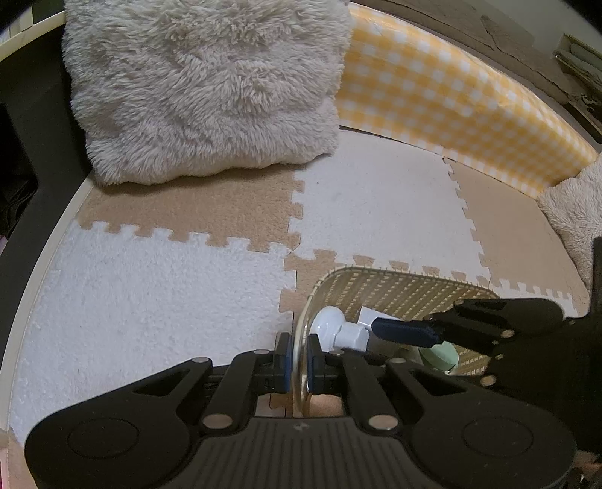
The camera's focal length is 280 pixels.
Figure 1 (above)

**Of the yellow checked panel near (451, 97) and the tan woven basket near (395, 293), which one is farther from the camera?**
the yellow checked panel

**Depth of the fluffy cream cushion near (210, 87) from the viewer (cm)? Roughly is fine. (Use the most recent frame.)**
23 centimeters

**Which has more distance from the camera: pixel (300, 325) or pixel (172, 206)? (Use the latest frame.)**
pixel (172, 206)

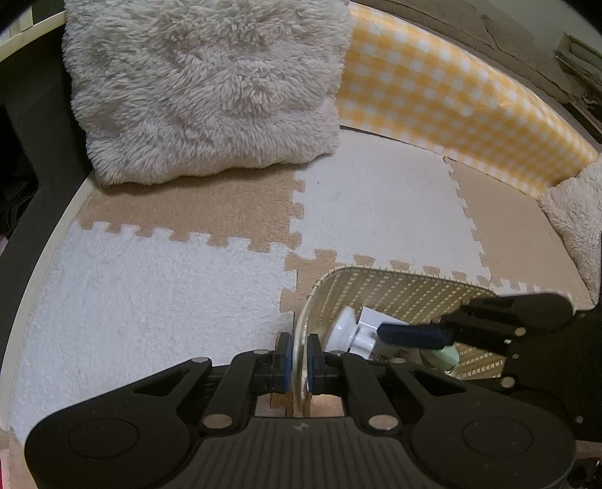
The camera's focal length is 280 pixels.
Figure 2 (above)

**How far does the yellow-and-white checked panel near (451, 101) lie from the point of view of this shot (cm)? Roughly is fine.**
36 centimeters

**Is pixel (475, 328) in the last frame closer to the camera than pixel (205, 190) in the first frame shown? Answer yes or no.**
yes

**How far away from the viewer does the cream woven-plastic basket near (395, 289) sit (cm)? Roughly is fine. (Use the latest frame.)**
22 centimeters

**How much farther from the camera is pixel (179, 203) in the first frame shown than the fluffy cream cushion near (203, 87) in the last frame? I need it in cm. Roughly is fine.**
9 centimeters

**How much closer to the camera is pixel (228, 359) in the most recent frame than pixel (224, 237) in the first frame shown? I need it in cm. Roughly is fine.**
6 centimeters

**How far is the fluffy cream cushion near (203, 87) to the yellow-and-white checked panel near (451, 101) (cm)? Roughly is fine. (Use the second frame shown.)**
39 centimeters

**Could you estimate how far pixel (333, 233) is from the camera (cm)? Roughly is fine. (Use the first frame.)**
33 centimeters

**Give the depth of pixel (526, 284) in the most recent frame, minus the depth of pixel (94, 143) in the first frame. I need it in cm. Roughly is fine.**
10 centimeters

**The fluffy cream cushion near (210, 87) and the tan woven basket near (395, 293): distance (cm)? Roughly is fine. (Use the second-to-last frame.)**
27 centimeters

